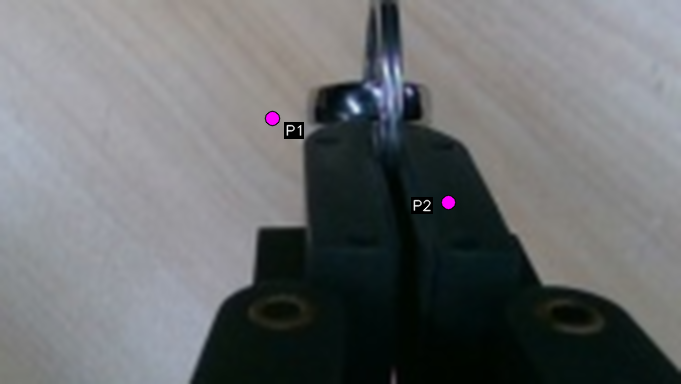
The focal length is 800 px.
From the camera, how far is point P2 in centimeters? 9.0
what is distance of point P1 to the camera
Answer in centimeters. 20.6
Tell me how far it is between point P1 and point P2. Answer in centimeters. 12.2
